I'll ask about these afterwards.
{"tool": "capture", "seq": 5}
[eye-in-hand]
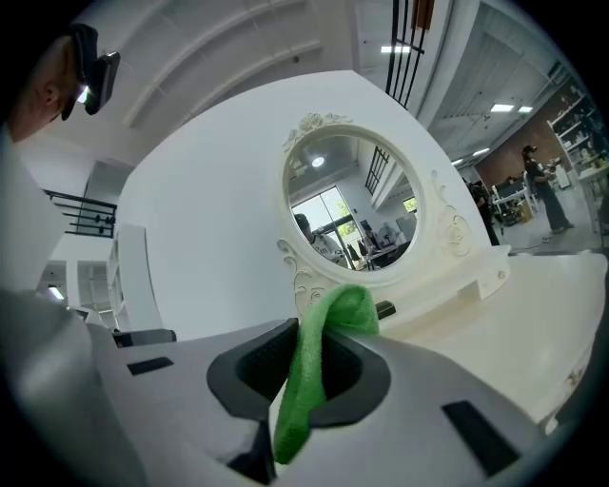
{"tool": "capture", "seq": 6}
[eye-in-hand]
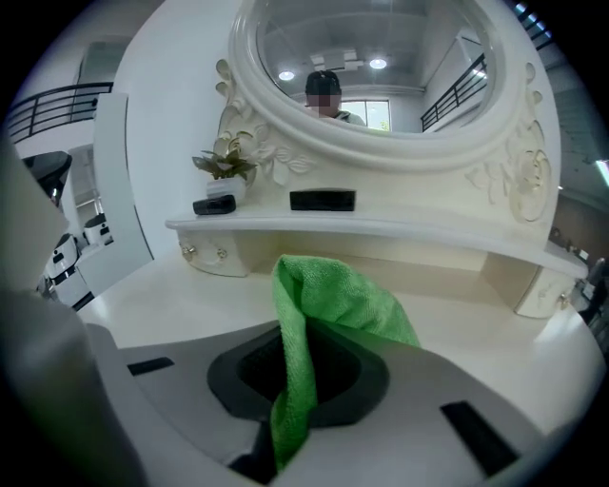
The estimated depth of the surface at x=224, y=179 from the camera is 17.5 centimeters.
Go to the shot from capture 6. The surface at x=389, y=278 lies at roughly 17.4 centimeters from the camera.
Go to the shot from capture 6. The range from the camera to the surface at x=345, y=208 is 12.7 centimeters.
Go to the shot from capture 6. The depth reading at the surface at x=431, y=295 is 13.5 centimeters.
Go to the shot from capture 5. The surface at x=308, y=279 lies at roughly 46.0 centimeters from the camera.
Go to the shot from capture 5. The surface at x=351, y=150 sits 51.2 centimeters from the camera.
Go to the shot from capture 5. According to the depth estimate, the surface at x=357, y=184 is 50.8 centimeters from the camera.
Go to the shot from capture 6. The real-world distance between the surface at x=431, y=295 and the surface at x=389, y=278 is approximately 5.8 centimeters.
